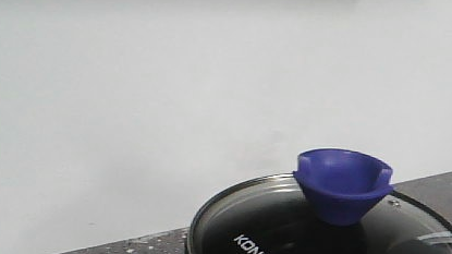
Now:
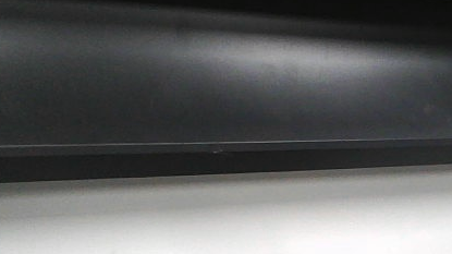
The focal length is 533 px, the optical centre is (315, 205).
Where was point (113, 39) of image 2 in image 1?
out of view
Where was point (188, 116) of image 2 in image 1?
out of view
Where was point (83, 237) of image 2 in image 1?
out of view
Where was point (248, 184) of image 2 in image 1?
out of view
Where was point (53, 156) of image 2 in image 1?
out of view
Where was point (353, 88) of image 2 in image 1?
out of view
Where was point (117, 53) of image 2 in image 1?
out of view
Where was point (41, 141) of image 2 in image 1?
out of view
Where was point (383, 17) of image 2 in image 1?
out of view
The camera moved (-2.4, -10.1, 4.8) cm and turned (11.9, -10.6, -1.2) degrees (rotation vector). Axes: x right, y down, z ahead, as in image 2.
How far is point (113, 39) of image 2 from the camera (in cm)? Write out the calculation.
In image 1: out of view, so can't triangulate
Depth ≈ 33.6 cm
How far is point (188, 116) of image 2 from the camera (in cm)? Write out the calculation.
In image 1: out of view, so can't triangulate
Depth ≈ 34.8 cm
